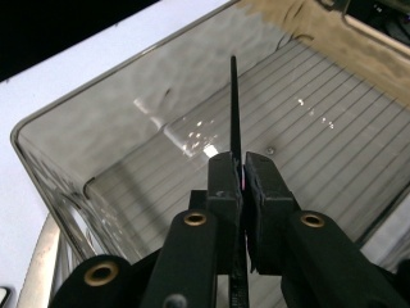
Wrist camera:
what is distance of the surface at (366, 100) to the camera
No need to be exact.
~23 cm
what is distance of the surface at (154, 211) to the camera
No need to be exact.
~20 cm
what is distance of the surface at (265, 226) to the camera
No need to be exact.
~7 cm
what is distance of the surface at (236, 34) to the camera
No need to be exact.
~22 cm
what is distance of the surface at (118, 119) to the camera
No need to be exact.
~20 cm
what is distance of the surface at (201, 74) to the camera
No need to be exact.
~22 cm
